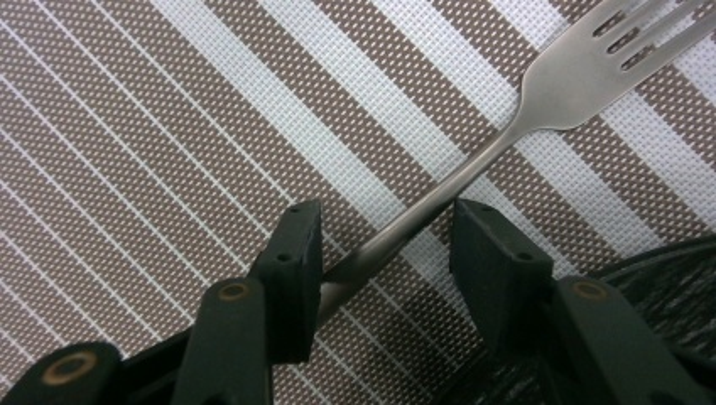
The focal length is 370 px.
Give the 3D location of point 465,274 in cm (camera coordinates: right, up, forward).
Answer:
(2.5, -1.7, 8.7)

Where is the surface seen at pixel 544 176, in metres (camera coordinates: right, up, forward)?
(0.054, 0.008, 0.106)

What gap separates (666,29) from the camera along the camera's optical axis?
3.93 inches

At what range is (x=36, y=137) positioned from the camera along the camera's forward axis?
0.12 meters

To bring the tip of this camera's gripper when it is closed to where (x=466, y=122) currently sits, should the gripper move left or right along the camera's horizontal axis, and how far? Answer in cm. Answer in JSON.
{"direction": "right", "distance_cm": 2.2}

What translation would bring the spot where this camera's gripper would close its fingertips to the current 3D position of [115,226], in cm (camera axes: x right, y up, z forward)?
(-8.7, 0.0, 0.3)

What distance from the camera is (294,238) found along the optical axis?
3.05 inches

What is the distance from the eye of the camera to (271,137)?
111mm

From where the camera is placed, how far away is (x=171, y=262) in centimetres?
11.6

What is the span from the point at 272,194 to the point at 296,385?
0.201ft

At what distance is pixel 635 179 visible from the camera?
10.4cm

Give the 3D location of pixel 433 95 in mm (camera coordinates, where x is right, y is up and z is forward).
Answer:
(22, 31, 106)

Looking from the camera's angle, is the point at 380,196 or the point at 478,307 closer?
the point at 478,307

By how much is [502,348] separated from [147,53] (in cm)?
12.5

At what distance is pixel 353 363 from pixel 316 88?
0.09m

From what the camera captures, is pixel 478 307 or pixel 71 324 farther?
pixel 71 324

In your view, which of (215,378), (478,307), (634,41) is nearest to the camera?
(215,378)

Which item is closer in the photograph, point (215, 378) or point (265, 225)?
point (215, 378)

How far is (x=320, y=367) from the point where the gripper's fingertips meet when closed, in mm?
49

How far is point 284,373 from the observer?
11.7 cm

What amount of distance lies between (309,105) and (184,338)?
0.07 m

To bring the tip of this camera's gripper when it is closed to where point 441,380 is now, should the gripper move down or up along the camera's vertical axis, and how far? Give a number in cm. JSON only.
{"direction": "down", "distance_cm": 4.8}

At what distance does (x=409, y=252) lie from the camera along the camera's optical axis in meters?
0.11

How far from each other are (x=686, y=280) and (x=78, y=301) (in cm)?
17.2

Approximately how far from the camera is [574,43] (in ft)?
0.33

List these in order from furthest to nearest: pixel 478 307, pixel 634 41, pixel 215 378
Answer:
1. pixel 634 41
2. pixel 478 307
3. pixel 215 378
